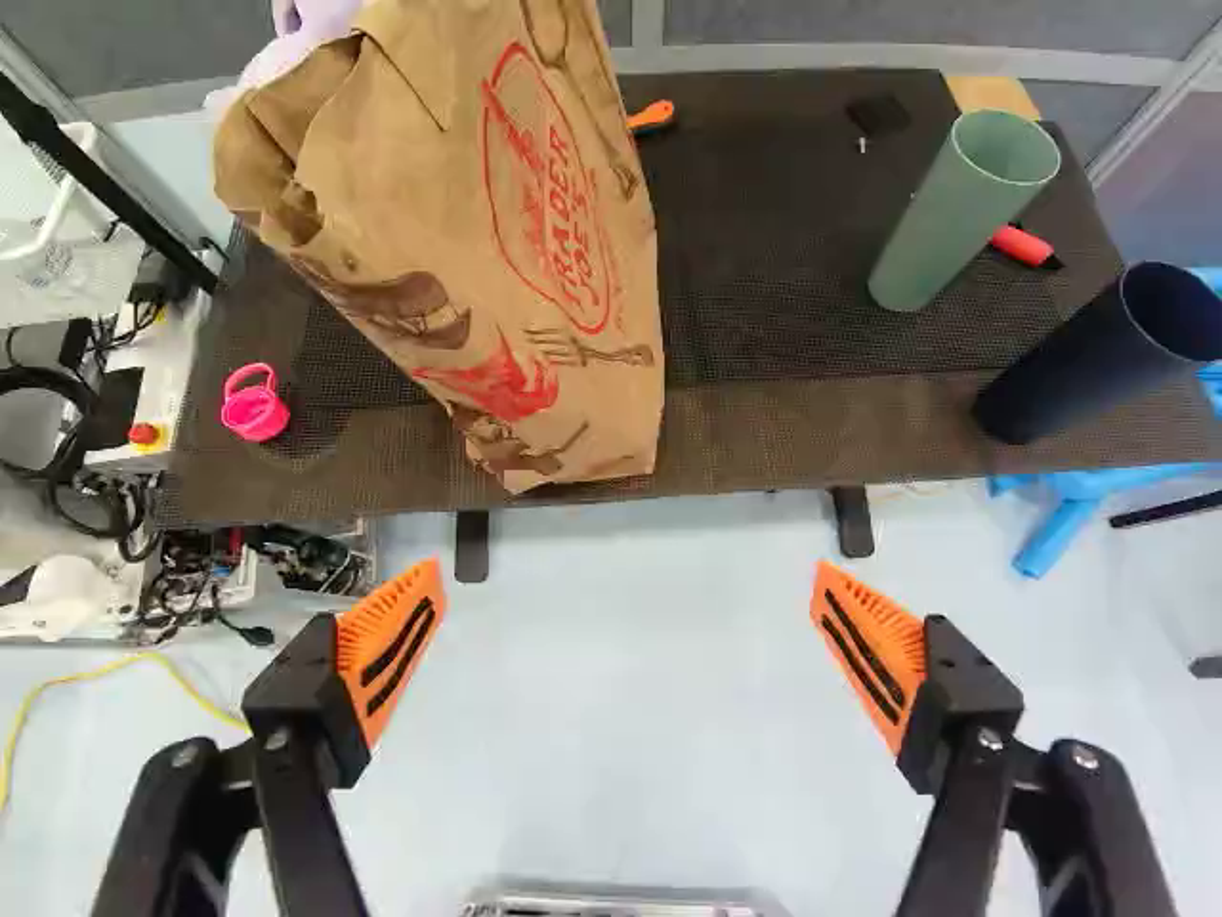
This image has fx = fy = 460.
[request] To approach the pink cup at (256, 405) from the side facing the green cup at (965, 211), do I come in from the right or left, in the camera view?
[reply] right
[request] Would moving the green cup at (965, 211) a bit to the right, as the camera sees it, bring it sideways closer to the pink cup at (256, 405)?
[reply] no
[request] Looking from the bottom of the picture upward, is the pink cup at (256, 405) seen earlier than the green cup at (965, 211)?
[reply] yes
